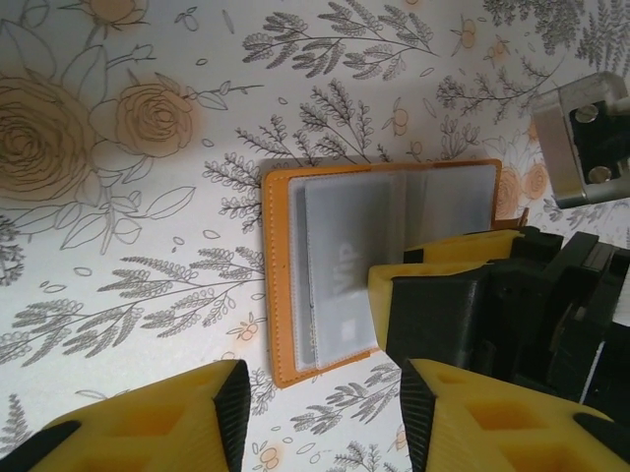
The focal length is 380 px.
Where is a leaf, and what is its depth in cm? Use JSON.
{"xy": [173, 201], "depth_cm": 14.8}
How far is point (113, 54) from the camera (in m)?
0.129
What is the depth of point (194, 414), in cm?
6.5
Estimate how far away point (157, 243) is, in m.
0.148
